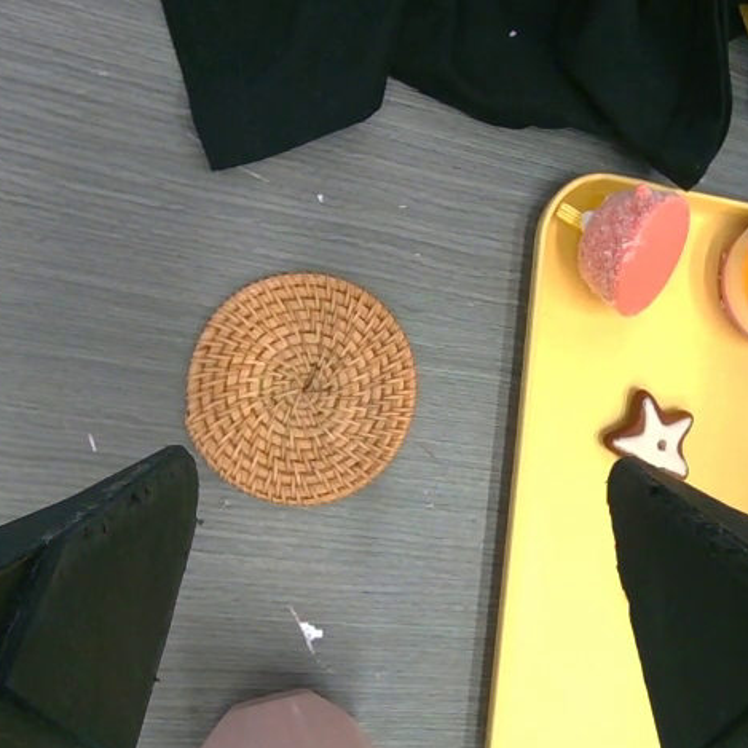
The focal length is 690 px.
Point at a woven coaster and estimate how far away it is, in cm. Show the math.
Position in the image: (302, 388)
Edges: (301, 273), (301, 504)
Size in the image = 504 - 273 = 231 px
Real size ≈ 9.8 cm
Depth = focal length × real size / size in the image = 690 × 9.8 / 231 = 29.3 cm
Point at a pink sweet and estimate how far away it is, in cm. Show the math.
Position in the image: (632, 246)
Edges: (612, 307), (648, 187)
Size in the image = √((648 - 612)² + (307 - 187)²) = 125 px
Real size ≈ 5.1 cm
Depth = focal length × real size / size in the image = 690 × 5.1 / 125 = 28.2 cm
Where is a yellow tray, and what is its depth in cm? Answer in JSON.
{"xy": [565, 640], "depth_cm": 33.1}
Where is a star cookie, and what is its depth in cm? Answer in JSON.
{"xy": [649, 436], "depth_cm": 32.9}
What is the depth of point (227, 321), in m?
0.28
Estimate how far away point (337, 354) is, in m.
0.29
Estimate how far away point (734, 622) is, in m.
0.09
